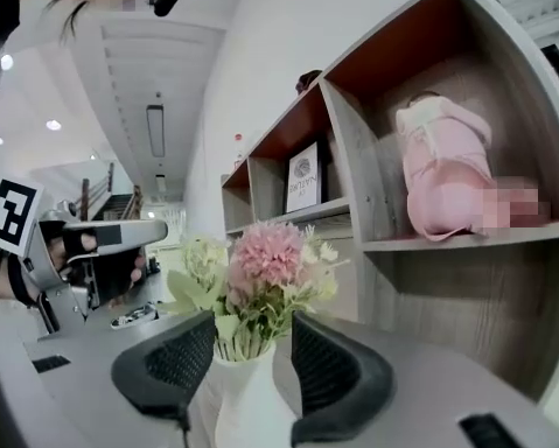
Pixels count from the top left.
[INFO] camera-to-spot at pixel (152, 114) distance (cm): 152.6
[INFO] nearer the camera, the spot at pixel (375, 137) or the spot at pixel (336, 147): spot at pixel (375, 137)
[INFO] the spot at pixel (336, 147) ↔ the spot at pixel (252, 65) distance (cm): 74.7
[INFO] the spot at pixel (146, 146) camera range (cm): 233.5
[INFO] the spot at pixel (252, 65) depth from viewpoint (cm): 72.0
